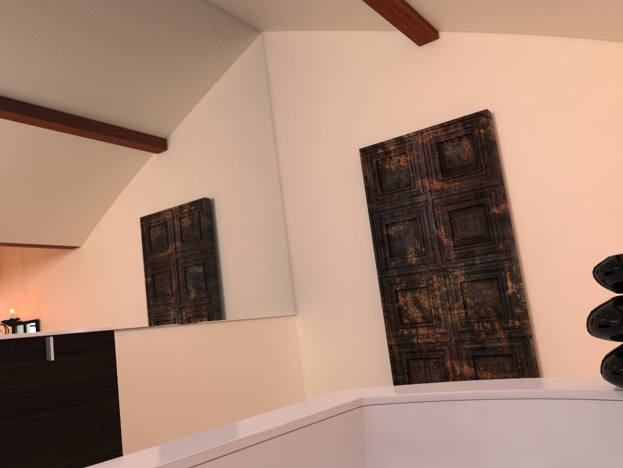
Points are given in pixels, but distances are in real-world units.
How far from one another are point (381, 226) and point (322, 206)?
1.36ft

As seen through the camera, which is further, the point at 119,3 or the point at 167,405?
the point at 119,3

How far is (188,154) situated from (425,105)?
44.9 inches

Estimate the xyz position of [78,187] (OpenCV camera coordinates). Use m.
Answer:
(-0.87, -0.25, 2.02)

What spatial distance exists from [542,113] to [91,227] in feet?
6.10

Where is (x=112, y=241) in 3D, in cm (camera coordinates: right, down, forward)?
(-77, -5, 209)

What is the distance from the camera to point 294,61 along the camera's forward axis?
3.06 meters

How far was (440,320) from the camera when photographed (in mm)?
2381

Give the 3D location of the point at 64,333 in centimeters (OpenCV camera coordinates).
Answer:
(-68, 22, 149)

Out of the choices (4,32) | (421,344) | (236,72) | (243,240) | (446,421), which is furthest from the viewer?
(236,72)

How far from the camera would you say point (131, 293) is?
2115mm

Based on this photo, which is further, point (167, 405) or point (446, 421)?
point (167, 405)

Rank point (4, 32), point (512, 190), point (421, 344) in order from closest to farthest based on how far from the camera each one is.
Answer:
point (4, 32)
point (512, 190)
point (421, 344)

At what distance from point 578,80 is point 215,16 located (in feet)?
6.05

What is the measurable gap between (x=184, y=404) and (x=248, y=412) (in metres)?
0.39

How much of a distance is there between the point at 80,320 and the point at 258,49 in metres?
1.95

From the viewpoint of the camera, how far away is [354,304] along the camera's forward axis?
2718mm

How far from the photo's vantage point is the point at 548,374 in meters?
2.18

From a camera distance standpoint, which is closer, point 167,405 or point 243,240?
point 167,405

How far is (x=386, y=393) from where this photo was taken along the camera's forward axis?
3.37ft

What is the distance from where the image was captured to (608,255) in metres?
2.06

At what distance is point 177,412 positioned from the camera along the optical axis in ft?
7.28

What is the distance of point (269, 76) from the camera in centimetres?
316
